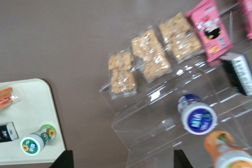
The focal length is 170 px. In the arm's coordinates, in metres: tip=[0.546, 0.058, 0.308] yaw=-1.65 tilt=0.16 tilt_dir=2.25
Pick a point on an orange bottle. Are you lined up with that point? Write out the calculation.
Orange bottle: pixel (234, 161)
Going straight down, the gripper lands at: (146, 84)
Gap right in the image ≈ 0.136 m
Gap up in the image ≈ -0.064 m
Image right, in the arm's axes = (cos(yaw), sin(yaw)) = (cos(-1.65), sin(-1.65)) = (-0.079, -0.997)
Image up, in the arm's axes = (-sin(yaw), cos(yaw)) = (0.997, -0.079)
Move = gap right * image right + gap up * image up = 0.136 * (-0.079, -0.997) + (-0.064) * (0.997, -0.079) = (-0.075, -0.131) m
New position = tip + move = (0.546, 0.058) + (-0.075, -0.131) = (0.471, -0.073) m
Length of the move = sqrt((-0.075)^2 + (-0.131)^2) = 0.151 m
Lined up (within 0.02 m)? 0.151 >= 0.02, so no
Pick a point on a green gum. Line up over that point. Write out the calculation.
Green gum: pixel (38, 140)
Going straight down, the gripper lands at: (146, 84)
Gap right in the image ≈ -0.277 m
Gap up in the image ≈ -0.132 m
Image right, in the arm's axes = (cos(yaw), sin(yaw)) = (cos(-1.65), sin(-1.65)) = (-0.079, -0.997)
Image up, in the arm's axes = (-sin(yaw), cos(yaw)) = (0.997, -0.079)
Move = gap right * image right + gap up * image up = -0.277 * (-0.079, -0.997) + (-0.132) * (0.997, -0.079) = (-0.110, 0.287) m
New position = tip + move = (0.546, 0.058) + (-0.110, 0.287) = (0.436, 0.345) m
Length of the move = sqrt((-0.110)^2 + 0.287^2) = 0.307 m
Lined up to begin with (within 0.02 m)? 0.307 >= 0.02, so no
